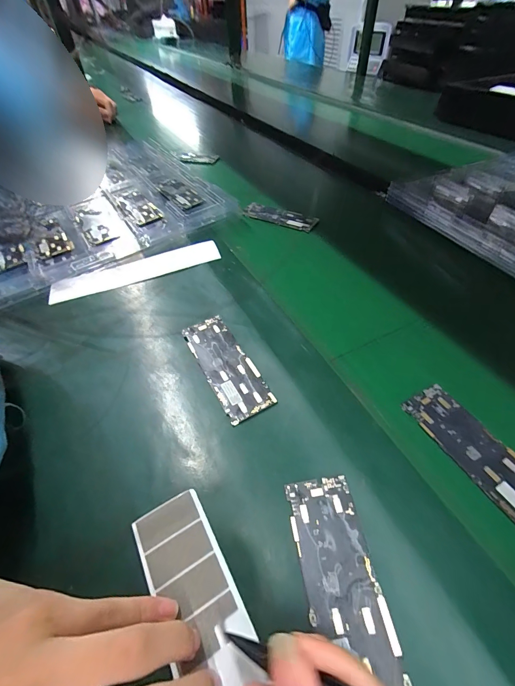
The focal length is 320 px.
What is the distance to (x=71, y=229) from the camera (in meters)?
0.49

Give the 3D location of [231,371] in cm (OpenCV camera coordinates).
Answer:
(-2.4, 2.7, 30.0)

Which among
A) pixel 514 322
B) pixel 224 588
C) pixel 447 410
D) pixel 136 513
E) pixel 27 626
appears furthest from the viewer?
pixel 514 322

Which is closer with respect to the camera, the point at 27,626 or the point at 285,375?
the point at 27,626

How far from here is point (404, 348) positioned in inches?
12.27

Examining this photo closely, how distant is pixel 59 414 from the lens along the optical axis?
283 millimetres

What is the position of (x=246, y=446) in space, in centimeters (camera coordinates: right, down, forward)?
(-0.9, 8.3, 25.3)

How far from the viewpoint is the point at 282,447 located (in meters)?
0.25

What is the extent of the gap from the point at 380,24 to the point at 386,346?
160.8cm

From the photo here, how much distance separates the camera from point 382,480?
23.0 cm

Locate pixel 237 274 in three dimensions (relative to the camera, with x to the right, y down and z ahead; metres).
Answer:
(-0.026, -0.088, 0.402)

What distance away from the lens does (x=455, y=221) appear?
41.8 cm

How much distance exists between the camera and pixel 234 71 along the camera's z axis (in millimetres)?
1423

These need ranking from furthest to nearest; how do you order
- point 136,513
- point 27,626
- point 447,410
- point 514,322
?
point 514,322 > point 447,410 > point 136,513 > point 27,626

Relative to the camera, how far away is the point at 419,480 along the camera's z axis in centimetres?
22.9

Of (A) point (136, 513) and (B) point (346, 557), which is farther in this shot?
(A) point (136, 513)

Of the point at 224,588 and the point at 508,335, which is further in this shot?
the point at 508,335

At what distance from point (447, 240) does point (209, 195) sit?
0.36m

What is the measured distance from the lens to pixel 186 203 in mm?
502

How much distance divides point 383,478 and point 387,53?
1.50 meters

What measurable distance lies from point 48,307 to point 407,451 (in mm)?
415

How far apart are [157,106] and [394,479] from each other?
4.928 feet

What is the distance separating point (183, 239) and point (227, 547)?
0.38m
